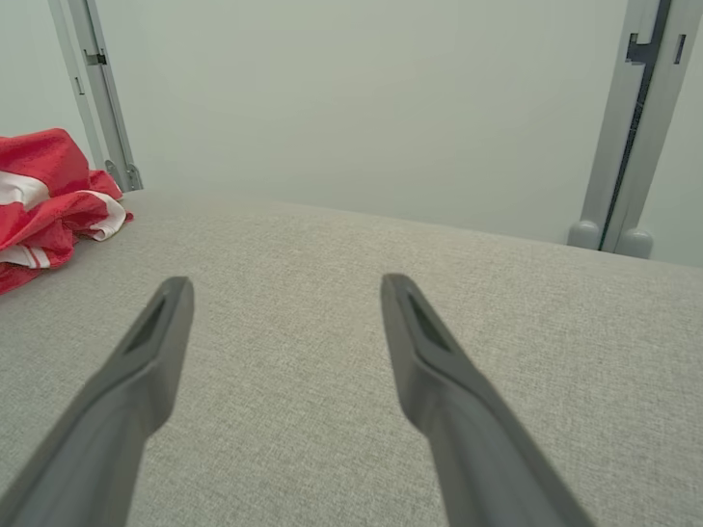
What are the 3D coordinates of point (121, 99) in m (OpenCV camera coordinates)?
(-0.519, -0.374, 1.006)

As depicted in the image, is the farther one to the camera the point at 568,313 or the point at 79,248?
the point at 79,248

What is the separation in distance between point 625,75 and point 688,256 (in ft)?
0.890

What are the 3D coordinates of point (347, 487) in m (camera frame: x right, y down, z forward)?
(-0.002, 0.109, 0.236)

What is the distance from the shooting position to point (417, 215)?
87.6cm

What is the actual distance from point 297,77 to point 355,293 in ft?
1.941

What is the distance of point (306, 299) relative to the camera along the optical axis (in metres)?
0.365

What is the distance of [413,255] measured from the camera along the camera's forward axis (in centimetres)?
43.1

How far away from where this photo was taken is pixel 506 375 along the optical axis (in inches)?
11.72

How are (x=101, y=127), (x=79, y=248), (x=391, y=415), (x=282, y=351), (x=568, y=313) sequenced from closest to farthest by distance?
(x=391, y=415) < (x=282, y=351) < (x=568, y=313) < (x=79, y=248) < (x=101, y=127)

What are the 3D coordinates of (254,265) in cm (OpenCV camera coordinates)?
(-8.5, 0.2, 41.2)

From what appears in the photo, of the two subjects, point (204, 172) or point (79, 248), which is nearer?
point (79, 248)

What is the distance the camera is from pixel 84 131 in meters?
0.916

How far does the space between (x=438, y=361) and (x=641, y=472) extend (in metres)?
0.215

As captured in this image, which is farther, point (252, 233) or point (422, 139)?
point (422, 139)

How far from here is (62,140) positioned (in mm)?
410

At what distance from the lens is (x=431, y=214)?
86.8cm

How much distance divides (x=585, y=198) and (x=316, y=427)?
650mm

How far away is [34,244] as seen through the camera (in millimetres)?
403

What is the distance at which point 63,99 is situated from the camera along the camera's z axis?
85.6 centimetres

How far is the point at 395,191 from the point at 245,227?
0.444 meters

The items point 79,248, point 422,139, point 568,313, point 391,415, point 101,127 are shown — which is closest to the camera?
point 391,415

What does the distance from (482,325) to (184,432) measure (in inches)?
8.02
